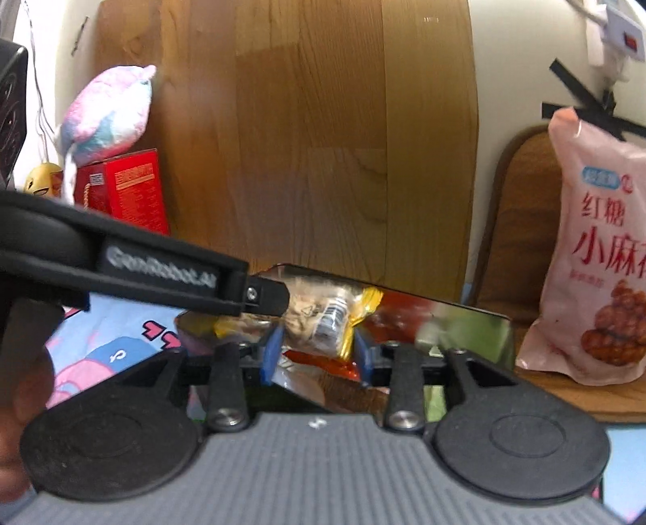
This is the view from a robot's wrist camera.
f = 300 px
Is the spot at pixel (134, 292) nearer to the point the photo was taken from than the spot at pixel (316, 197)? True or false?
true
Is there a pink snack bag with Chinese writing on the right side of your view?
Yes, there is.
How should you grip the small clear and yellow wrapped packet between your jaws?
Gently, so the contents aren't crushed.
Who's farther from the camera here, the red box at (128, 190) or the spot at pixel (522, 209)?
the red box at (128, 190)
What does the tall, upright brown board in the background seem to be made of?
Wood.
Of the spot at pixel (495, 45) and the plush toy at (108, 111), is the latter farther from the camera? True or false?
true
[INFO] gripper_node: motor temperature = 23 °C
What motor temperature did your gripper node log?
The logged motor temperature is 23 °C.
